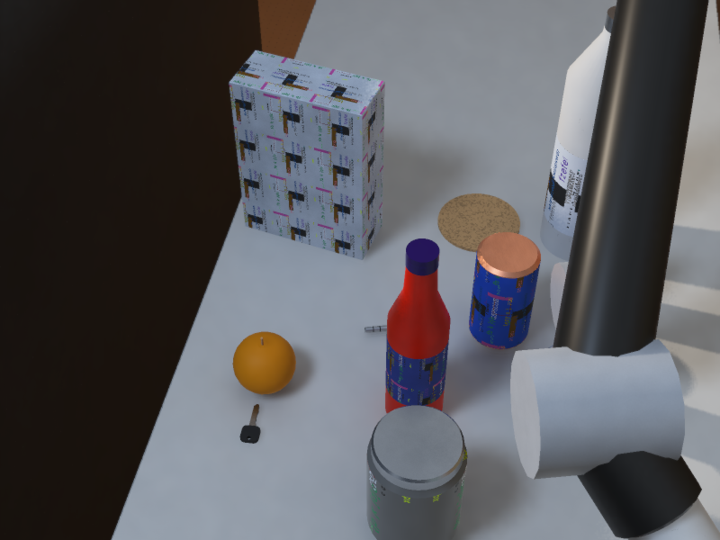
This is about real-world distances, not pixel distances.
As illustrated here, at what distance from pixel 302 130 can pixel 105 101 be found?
478 mm

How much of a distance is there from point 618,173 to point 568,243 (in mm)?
597

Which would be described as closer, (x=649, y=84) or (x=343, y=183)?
(x=649, y=84)

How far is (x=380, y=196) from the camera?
1.234 metres

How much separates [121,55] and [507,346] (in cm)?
75.3

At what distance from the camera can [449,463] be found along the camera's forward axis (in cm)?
89.5

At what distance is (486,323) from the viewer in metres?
1.117

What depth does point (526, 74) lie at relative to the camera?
4.901ft

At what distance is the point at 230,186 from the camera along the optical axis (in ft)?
7.348

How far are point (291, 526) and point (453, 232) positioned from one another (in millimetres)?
434

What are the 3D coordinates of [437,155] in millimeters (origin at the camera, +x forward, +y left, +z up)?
(1371, -102, 150)

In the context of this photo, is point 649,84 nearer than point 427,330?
Yes

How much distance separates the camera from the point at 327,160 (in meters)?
1.147

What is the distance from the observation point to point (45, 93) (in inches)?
51.03

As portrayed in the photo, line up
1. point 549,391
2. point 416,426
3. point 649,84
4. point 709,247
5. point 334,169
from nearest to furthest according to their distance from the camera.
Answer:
point 549,391
point 649,84
point 416,426
point 334,169
point 709,247

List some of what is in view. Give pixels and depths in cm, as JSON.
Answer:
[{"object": "jar", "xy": [415, 475], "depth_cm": 88.7}, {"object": "bottle", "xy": [418, 333], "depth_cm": 96.7}]

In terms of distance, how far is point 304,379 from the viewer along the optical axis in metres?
1.117

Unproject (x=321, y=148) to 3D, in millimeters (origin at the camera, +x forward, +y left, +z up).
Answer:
(1138, 42, 132)
